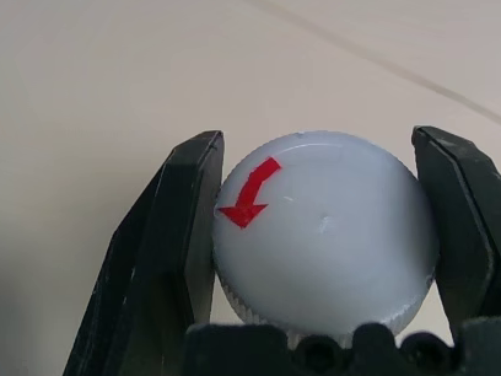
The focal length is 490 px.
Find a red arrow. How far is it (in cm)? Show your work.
Pixel: (246, 209)
Edge pixels: (231, 220), (279, 166)
Span in the image = sqrt((279 - 231)^2 + (220 - 166)^2) = 72 px
True span ≈ 1.6 cm
Distance = focal length * true span / span in the image = 490 * 1.6 / 72 = 10.9 cm
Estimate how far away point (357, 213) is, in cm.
10.3
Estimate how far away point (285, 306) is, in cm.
9.4
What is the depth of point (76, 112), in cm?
44.4
